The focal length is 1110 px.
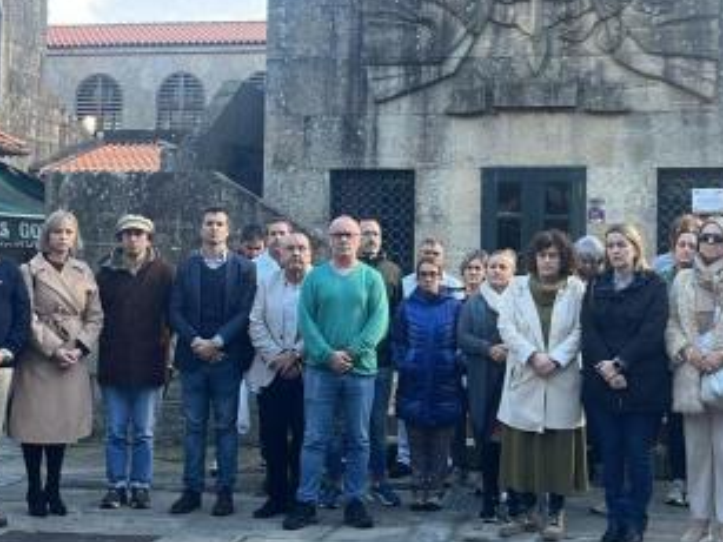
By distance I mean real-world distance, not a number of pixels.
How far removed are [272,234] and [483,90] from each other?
3709 mm

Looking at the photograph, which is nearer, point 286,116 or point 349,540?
point 349,540

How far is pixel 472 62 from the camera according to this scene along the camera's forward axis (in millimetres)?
11607

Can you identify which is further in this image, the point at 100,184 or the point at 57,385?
the point at 100,184

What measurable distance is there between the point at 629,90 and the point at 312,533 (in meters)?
6.50

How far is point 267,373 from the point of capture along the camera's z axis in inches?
295

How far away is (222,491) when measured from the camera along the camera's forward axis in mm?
7424

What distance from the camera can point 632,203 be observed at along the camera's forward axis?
11.4m

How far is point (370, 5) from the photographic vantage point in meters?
11.9

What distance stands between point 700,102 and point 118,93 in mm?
33194

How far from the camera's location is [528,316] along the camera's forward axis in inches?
267

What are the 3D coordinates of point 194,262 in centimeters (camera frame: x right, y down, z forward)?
(-113, -6, 759)

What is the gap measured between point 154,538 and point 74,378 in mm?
1285

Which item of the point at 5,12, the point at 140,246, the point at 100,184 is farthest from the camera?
the point at 5,12

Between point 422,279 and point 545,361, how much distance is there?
1.42m

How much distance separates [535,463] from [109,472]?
2.95 m

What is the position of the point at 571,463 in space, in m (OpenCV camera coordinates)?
(1.26, 1.15, 6.67)

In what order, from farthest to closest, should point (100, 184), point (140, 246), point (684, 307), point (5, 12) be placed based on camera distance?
1. point (5, 12)
2. point (100, 184)
3. point (140, 246)
4. point (684, 307)

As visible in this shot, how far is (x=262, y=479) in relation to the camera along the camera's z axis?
8.72m

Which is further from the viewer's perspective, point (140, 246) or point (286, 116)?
point (286, 116)

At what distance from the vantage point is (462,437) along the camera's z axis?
8.16 metres

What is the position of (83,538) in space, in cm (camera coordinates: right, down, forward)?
(-165, 158, 675)

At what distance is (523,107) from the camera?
11486mm
